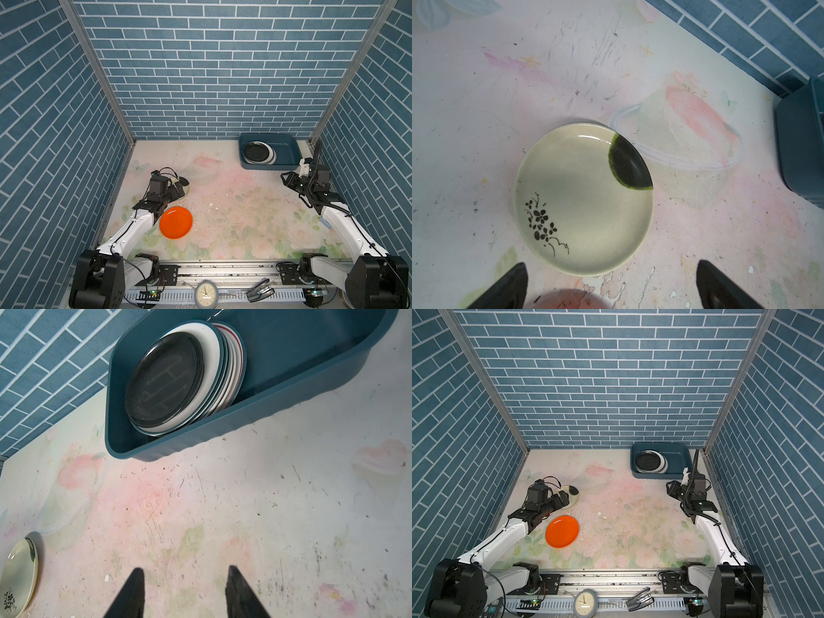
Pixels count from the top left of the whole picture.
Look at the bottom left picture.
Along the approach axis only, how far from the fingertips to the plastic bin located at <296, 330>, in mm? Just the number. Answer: 262
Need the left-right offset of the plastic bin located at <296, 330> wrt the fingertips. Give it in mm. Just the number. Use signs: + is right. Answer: +161
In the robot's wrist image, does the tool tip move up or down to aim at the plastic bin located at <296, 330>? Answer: up
